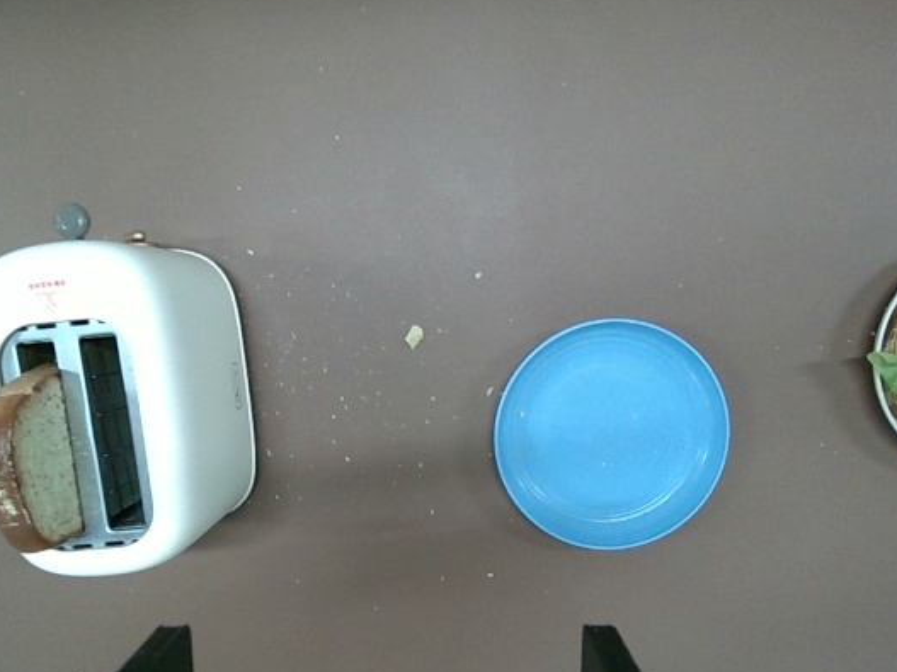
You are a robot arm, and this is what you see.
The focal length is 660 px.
**In the wrist image, what vertical offset does the toaster at (181, 400) have from the end effector's pointing axis in mm?**
up 32

**Going 100 mm along the direction the fingers point: short of the toaster at (181, 400) still?**
yes

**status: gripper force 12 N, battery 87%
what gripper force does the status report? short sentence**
The reported gripper force is 12 N.

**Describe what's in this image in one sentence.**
A top-down view of a brown-grey surface with a white toaster holding a slice of bread on the left, an empty plate right of centre, scattered crumbs, and part of a dish with something green at the right edge.

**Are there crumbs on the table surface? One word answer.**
Yes

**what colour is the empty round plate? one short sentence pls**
The empty round plate is blue.

